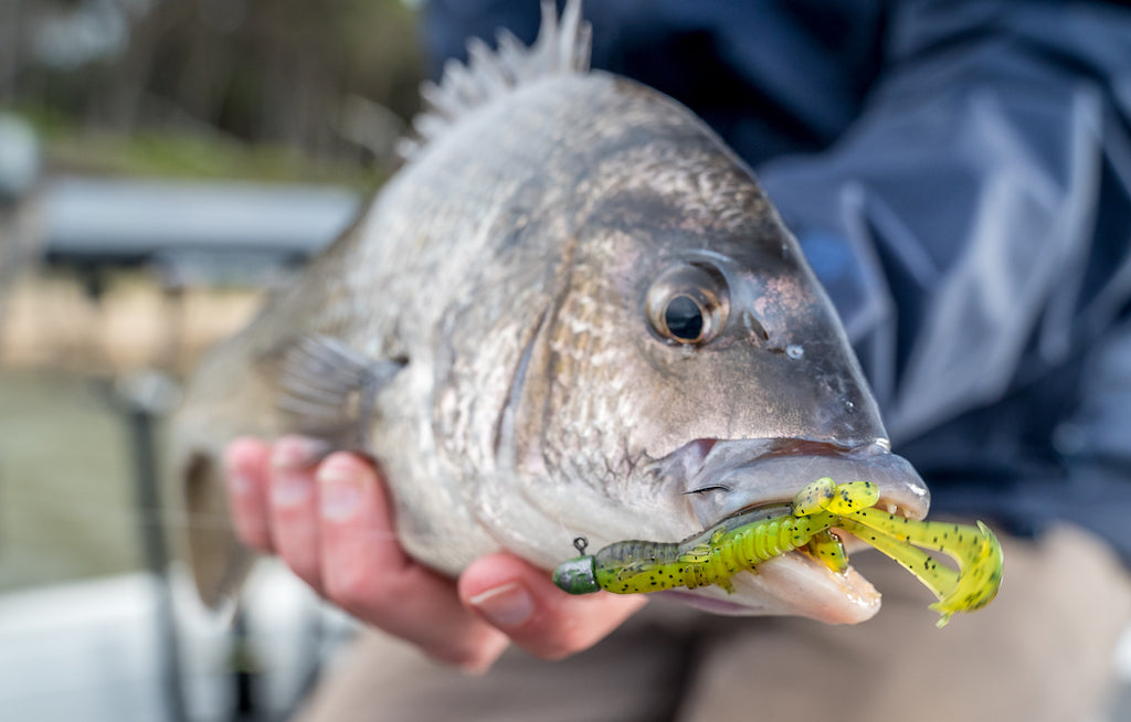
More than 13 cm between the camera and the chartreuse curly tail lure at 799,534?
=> Yes.
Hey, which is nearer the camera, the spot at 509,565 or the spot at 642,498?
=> I'd say the spot at 642,498.
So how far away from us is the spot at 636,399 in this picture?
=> Approximately 26.4 cm.
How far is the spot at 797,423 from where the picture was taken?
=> Maybe 23.7 cm.
